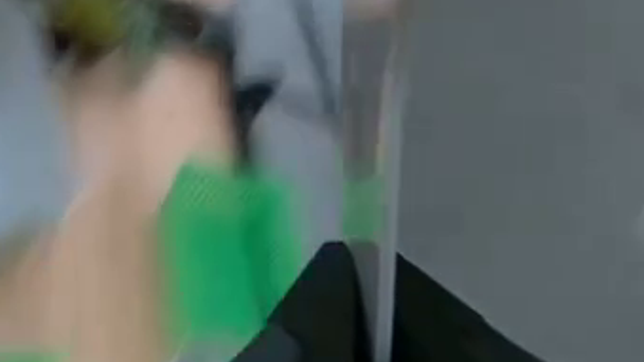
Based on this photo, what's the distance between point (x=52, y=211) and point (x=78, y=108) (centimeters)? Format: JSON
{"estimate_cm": 10.9}

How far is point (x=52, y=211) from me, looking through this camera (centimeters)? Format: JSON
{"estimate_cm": 44.6}

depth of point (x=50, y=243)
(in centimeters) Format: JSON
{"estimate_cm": 43.2}

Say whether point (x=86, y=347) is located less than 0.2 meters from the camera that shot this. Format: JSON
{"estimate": false}

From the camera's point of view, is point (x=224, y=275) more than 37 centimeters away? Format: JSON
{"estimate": true}

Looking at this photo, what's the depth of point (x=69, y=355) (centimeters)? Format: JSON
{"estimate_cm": 39.8}

